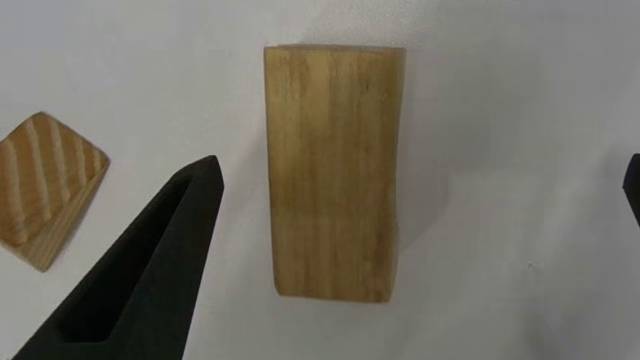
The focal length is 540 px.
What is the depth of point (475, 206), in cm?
15.3
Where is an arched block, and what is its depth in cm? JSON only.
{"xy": [334, 172], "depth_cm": 12.2}
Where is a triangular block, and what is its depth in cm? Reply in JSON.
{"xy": [25, 189], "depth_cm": 14.5}
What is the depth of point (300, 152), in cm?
12.2
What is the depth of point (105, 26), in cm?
14.5
